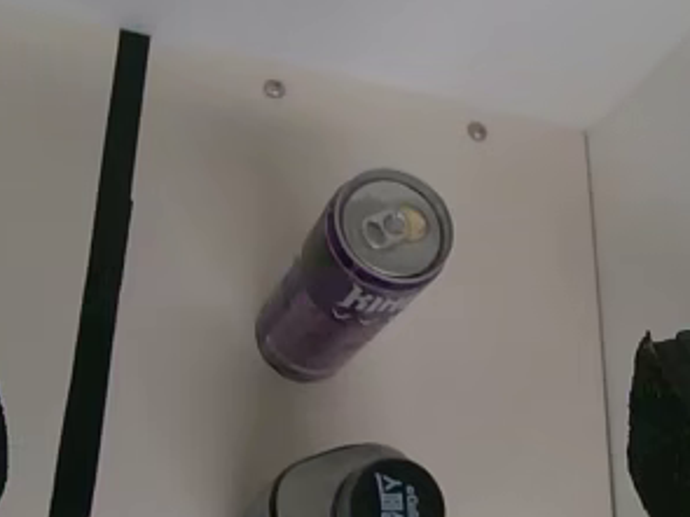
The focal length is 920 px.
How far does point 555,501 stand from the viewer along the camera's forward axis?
533 millimetres

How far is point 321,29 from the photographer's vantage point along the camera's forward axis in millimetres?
567

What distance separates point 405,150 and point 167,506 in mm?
271

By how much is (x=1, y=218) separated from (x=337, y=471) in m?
0.255

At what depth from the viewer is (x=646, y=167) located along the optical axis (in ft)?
1.883

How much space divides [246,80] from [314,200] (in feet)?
0.293

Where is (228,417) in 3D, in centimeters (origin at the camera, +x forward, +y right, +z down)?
(49.5, -6.3, 8.6)

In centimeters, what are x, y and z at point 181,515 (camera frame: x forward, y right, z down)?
(46.8, -8.4, 13.2)

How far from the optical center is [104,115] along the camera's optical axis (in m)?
0.547

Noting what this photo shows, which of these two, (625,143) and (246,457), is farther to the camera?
(625,143)

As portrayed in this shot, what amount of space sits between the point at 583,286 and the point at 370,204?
0.829ft

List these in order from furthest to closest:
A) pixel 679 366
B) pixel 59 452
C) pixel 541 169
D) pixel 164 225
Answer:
pixel 541 169 → pixel 164 225 → pixel 59 452 → pixel 679 366

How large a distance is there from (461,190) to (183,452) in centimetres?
24.9

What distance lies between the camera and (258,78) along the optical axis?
1.934 feet

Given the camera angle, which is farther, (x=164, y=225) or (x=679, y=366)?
(x=164, y=225)

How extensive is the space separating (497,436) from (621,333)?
10.7cm

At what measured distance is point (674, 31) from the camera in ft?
1.817

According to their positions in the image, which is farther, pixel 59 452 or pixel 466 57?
pixel 466 57

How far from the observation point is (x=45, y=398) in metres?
0.472

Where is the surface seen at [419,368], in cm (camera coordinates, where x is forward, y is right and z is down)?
(54.1, 4.4, 6.5)

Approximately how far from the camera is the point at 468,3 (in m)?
0.543

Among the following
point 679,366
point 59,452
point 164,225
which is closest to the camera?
point 679,366

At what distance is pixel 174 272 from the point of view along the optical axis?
52.1 cm
